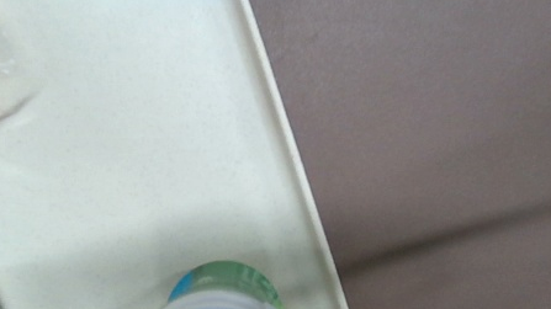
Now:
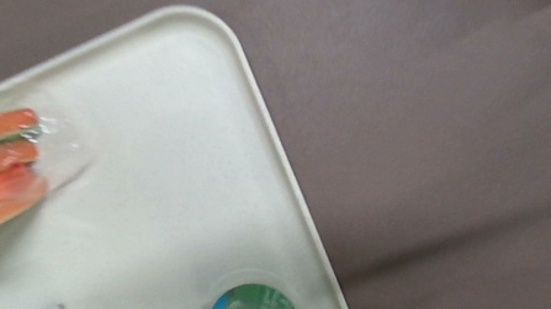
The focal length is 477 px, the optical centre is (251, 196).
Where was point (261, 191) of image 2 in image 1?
[247, 144]
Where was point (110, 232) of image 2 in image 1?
[53, 184]
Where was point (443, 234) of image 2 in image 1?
[463, 212]
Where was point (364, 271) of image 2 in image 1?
[365, 252]
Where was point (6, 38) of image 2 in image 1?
out of view
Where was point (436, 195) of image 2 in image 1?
[460, 164]
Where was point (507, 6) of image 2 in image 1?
out of view
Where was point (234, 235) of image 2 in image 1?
[209, 198]
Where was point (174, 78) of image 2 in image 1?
out of view
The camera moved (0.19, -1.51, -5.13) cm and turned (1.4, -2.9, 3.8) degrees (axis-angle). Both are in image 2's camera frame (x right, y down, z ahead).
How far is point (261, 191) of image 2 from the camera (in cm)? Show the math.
In image 1: (247, 144)
Lens distortion: small
Corrected for the turn = (247, 144) rotated by (-1.4, 2.9, -3.8) degrees = (268, 155)
Disparity in y = 155 - 191 = -36 px
Pixels from centre = 155 - 196 = -41 px
Depth = (focal length · move down - pixels from centre · move ahead) / disparity = (477 · (-1.51) - (-41) · (-5.13)) / (-36) = (-720.27 - 210.33) / (-36) = -930.6 / (-36) = 25.9 cm
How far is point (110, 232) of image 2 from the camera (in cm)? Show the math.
In image 1: (53, 184)
Lens distortion: small
Corrected for the turn = (53, 184) rotated by (-1.4, 2.9, -3.8) degrees = (81, 208)
Disparity in x = 81 - 110 = -29 px
Pixels from centre = 81 - 251 = -170 px
Depth = (focal length · move right - pixels from centre · move ahead) / disparity = (477 · 0.19 - (-170) · (-5.13)) / (-29) = (90.63 - 872.1) / (-29) = -781.47 / (-29) = 26.9 cm
